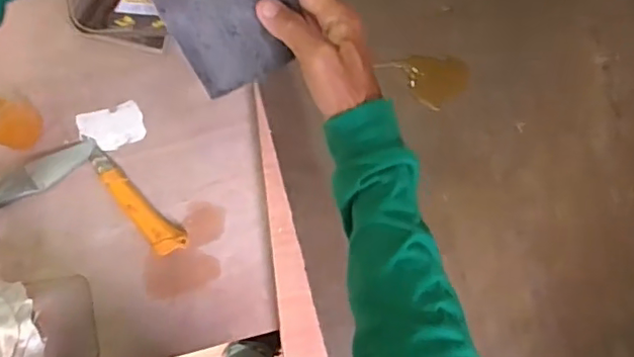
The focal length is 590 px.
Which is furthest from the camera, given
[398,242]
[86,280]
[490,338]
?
[490,338]

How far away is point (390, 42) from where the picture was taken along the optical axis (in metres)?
0.770

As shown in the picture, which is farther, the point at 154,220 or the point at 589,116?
the point at 589,116

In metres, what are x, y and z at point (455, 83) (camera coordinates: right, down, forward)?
(0.175, -0.121, 0.764)

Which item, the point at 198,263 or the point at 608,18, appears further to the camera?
the point at 608,18

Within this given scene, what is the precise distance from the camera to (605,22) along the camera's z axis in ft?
2.612

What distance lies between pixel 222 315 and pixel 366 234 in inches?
14.00

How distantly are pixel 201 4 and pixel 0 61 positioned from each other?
374mm

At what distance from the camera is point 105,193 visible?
27.45 inches

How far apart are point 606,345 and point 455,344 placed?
492 millimetres

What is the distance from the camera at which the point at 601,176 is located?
788 mm

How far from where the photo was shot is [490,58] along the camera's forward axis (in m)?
0.778

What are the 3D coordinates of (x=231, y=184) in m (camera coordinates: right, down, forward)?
(-0.106, 0.008, 0.721)

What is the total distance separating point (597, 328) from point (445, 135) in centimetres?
31.7

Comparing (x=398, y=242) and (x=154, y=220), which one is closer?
(x=398, y=242)

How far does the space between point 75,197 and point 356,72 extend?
16.77 inches

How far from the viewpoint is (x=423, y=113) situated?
0.750 m

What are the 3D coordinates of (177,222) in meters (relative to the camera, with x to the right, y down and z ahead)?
(-0.171, 0.055, 0.711)

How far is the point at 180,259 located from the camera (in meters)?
0.713

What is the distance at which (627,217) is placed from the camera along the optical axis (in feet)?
2.607

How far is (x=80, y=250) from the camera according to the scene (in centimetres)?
69.1

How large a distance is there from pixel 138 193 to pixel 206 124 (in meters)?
0.119

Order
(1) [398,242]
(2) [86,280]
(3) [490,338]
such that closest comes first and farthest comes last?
(1) [398,242] → (2) [86,280] → (3) [490,338]
